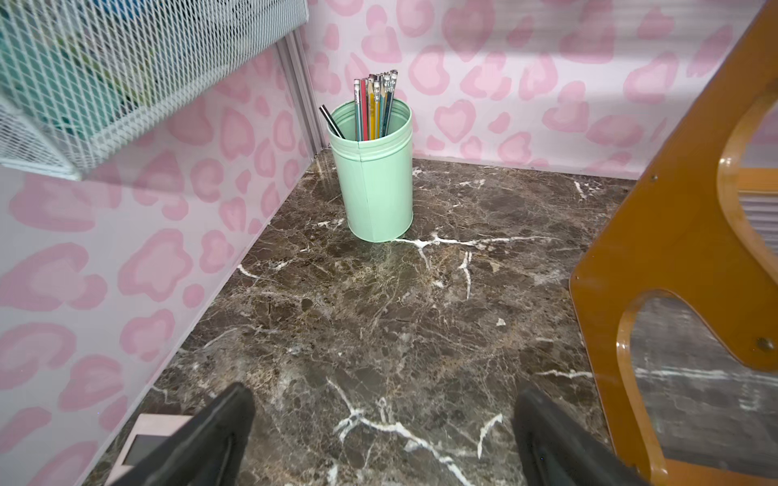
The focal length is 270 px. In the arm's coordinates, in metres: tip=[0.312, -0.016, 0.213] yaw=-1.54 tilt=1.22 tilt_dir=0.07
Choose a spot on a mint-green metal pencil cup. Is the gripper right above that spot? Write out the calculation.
Mint-green metal pencil cup: at (375, 177)
Spot straight below the gripper: (399, 466)
Gap right in the picture ≈ -0.013 m
Gap up in the picture ≈ 0.243 m
Picture right, in the arm's axes = (cos(yaw), sin(yaw)) = (cos(-1.54), sin(-1.54)) = (0.031, -1.000)
Picture up, in the arm's axes = (-sin(yaw), cos(yaw)) = (1.000, 0.031)
Move = gap right × picture right + gap up × picture up = -0.013 × (0.031, -1.000) + 0.243 × (1.000, 0.031) = (0.243, 0.021) m
Goal = tip + move = (0.312, -0.016) + (0.243, 0.021) = (0.555, 0.005) m
Length of the move = √(0.243² + 0.021²) = 0.244 m
Lined up (within 0.02 m)? 0.244 ≥ 0.02, so no
